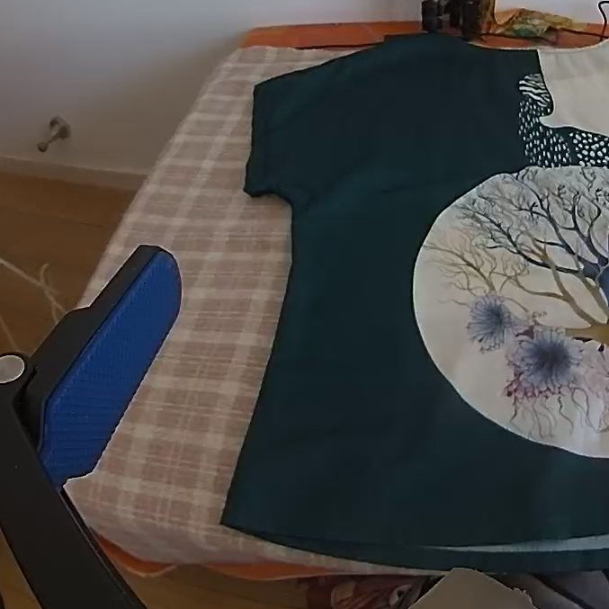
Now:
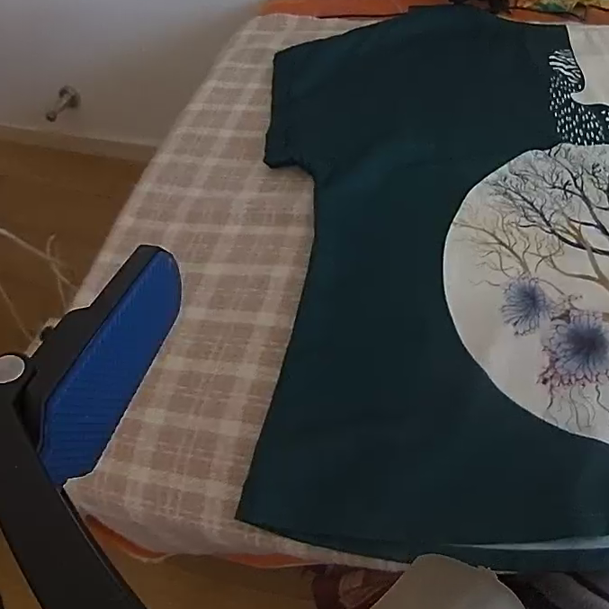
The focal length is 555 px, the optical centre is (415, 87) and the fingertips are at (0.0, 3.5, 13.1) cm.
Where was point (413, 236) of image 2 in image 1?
[385, 258]
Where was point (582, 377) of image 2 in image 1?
[545, 389]
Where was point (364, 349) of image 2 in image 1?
[339, 366]
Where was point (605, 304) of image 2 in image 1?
[569, 320]
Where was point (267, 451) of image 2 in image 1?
[249, 462]
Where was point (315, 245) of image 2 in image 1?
[292, 269]
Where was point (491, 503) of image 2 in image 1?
[459, 508]
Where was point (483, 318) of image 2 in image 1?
[450, 336]
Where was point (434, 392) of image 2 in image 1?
[404, 405]
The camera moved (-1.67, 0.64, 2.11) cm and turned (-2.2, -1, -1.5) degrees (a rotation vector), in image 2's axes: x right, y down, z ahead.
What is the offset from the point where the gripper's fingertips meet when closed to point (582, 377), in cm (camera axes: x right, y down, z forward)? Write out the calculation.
Match in image 1: (545, 389)
Lens distortion: too large to triangulate
Depth ≈ 27.8 cm
Right of the camera ≈ 9.6 cm
Down from the camera ≈ 16.7 cm
Offset = (right, down, depth) − fingertips = (9.6, 16.7, 27.8) − (0.0, 3.5, 13.1) = (9.6, 13.2, 14.7) cm
If I closed now, would that point be between the fingertips? no
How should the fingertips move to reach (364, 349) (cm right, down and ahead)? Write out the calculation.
Match in image 1: (339, 366)
Lens distortion: too large to triangulate
Depth ≈ 30.1 cm
Right of the camera ≈ -3.0 cm
Down from the camera ≈ 15.5 cm
Offset = (right, down, depth) − fingertips = (-3.0, 15.5, 30.1) − (0.0, 3.5, 13.1) = (-3.0, 12.0, 17.0) cm
If I closed now, would that point be between the fingertips? no
